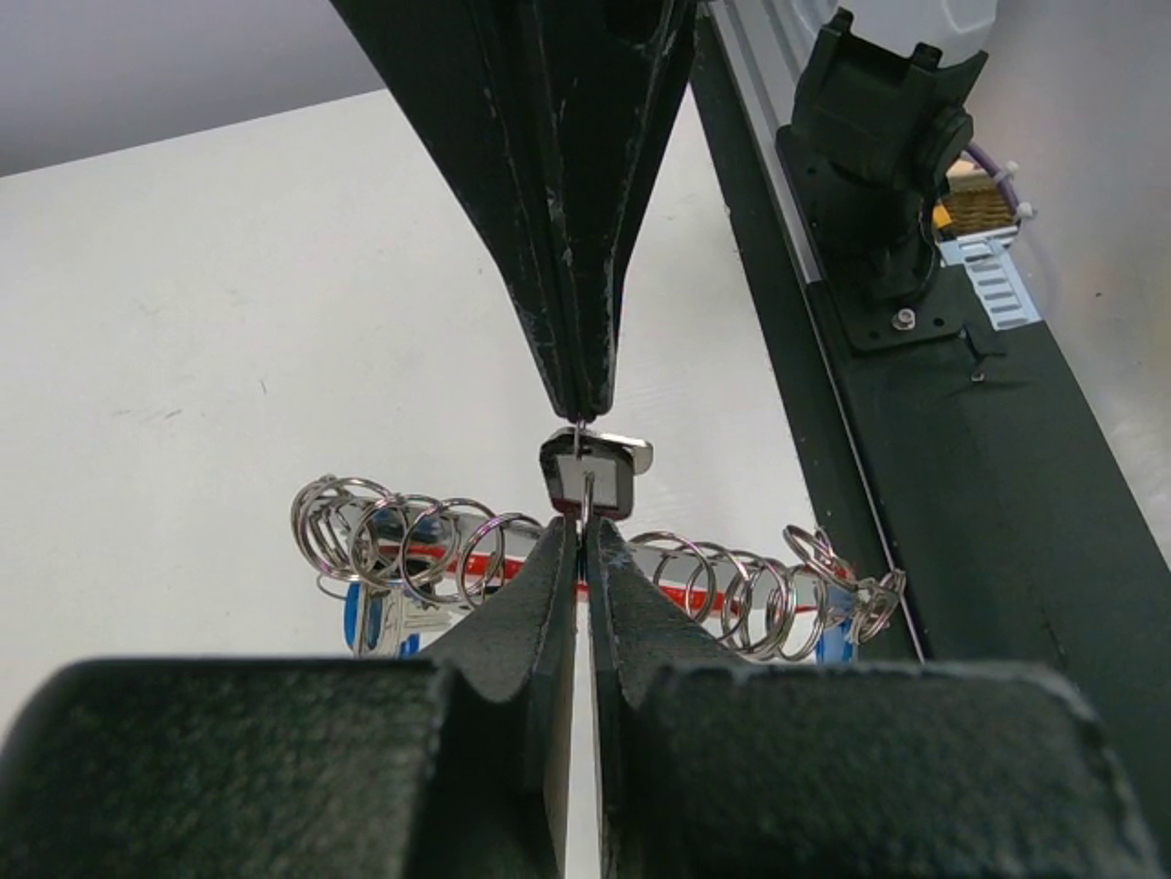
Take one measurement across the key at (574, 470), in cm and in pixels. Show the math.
Actual span ≈ 2.0 cm
Opposite edges: (542, 467), (633, 477)
Apparent span = sqrt((633 - 542)^2 + (477 - 467)^2) = 92 px
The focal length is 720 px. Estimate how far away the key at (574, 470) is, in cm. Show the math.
Depth = focal length * actual span / apparent span = 720 * 2.0 / 92 = 15.7 cm
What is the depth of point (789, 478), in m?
0.419
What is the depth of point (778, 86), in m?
0.552
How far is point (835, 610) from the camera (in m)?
0.200
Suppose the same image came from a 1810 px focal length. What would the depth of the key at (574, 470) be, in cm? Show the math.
Depth = focal length * actual span / apparent span = 1810 * 2.0 / 92 = 39.3 cm
